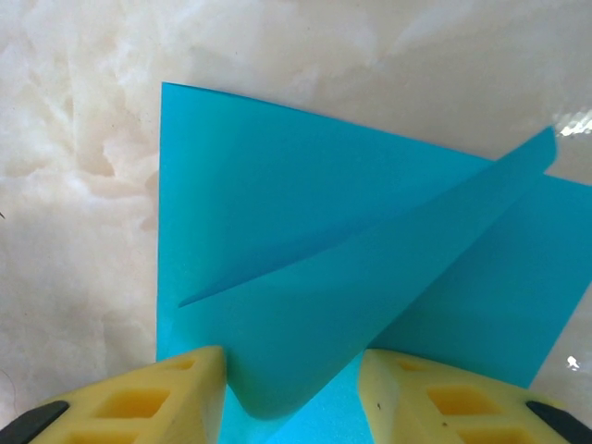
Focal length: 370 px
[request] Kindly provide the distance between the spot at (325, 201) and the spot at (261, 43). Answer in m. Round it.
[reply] 0.04
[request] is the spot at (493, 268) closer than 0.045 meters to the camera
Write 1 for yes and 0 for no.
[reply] 0
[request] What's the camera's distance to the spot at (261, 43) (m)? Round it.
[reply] 0.08
